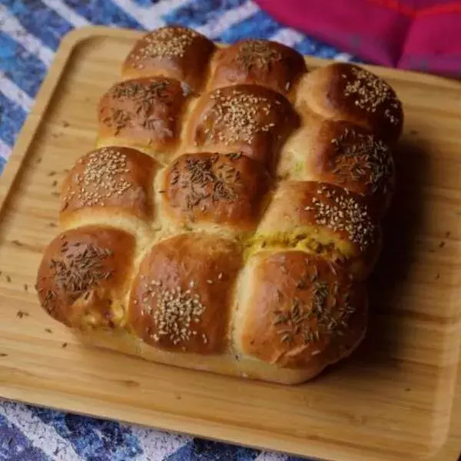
Input: Is the breadth of the pull-apart bread loaf smaller than 11 centimetres?
Output: No.
Input: Say the depth of the pull-apart bread loaf.
Output: Approx. 81.6 centimetres.
